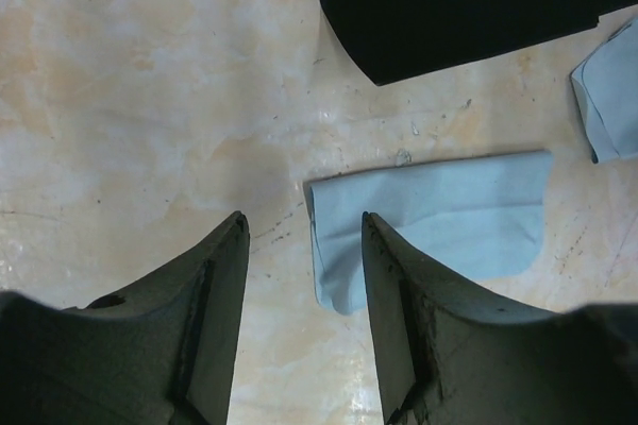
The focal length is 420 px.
Prompt: what's the side-to-side gap from the fingers to the pale blue soft cloth seen at 471,213
Response: Close to 86 mm to the right.

Prompt: How much does the wrist need to advance for the fingertips to be even with the pale blue soft cloth seen at 471,213?
Response: I'd say 41 mm.

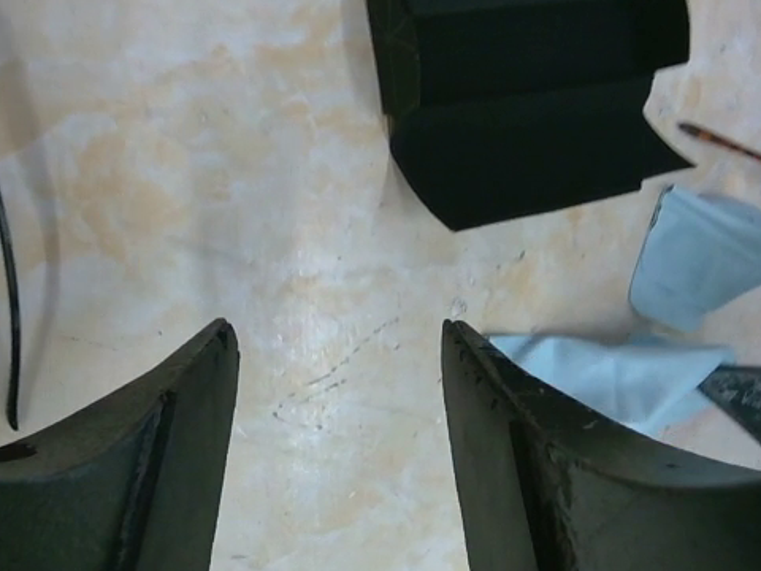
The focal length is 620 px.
Prompt: what's the side-to-side gap from the fingers to the light blue cloth seen at 714,248
Response: Close to 210 mm to the right.

Prompt: How much does the wrist need to advance for the fingertips to be even with the light blue cloth seen at 714,248?
Response: I'd say 147 mm.

